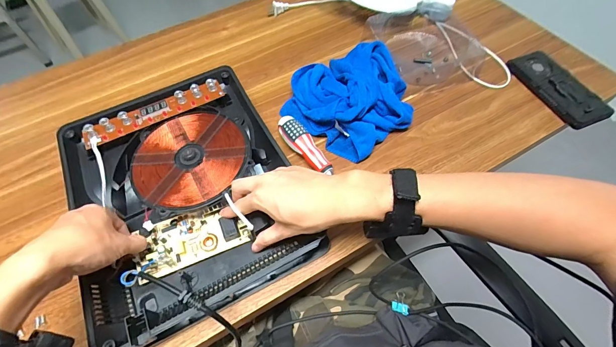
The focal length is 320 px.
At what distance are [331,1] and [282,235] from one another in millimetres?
589

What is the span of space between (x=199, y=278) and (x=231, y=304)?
5.0 cm

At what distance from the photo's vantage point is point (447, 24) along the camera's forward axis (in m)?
0.670

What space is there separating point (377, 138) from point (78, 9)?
2230 mm

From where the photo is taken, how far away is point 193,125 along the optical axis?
45.7 centimetres

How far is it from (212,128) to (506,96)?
50.2 cm

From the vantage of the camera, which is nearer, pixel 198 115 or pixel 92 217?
pixel 92 217

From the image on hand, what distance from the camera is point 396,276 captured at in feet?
1.769

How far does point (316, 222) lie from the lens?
33.1 cm

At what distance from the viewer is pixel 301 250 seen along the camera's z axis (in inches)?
14.30

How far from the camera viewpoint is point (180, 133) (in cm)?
45.1

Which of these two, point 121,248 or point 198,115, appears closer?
point 121,248

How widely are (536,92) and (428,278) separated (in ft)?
1.324

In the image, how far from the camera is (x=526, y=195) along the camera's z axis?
0.922 ft

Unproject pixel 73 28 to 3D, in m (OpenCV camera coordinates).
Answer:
(-1.435, -0.887, 1.956)

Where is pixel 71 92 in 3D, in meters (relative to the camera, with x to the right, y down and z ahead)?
(-0.437, -0.149, 0.591)

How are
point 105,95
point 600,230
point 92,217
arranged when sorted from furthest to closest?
1. point 105,95
2. point 92,217
3. point 600,230

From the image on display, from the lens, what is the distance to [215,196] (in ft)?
1.298

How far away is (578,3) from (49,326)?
134.1cm

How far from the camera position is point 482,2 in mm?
727

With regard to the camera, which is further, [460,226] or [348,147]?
[348,147]

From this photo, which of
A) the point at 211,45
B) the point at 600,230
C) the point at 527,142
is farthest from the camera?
the point at 211,45

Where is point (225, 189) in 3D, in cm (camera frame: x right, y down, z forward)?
(-10.2, 2.0, 39.8)
